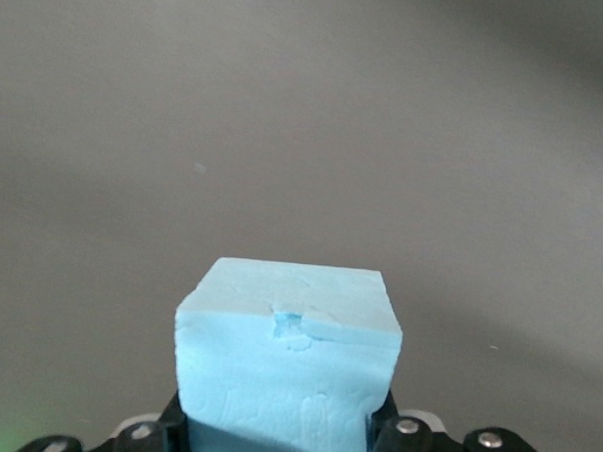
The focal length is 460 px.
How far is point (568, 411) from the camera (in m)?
0.564
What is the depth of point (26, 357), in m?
0.562
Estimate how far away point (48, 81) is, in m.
0.480
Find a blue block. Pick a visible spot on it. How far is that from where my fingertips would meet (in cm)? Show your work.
Where the fingertips would meet: at (288, 408), depth ≈ 16.4 cm
Blue block: at (288, 348), depth ≈ 11.5 cm
Forward = object depth - fingertip depth = 11.5 - 16.4 = -4.9 cm
Right of the fingertips ≈ 0.3 cm
Down from the fingertips ≈ -3.4 cm
Straight-line distance = √(forward² + right² + down²) = √((-4.9)² + 0.3² + (-3.4)²) = 6.0 cm
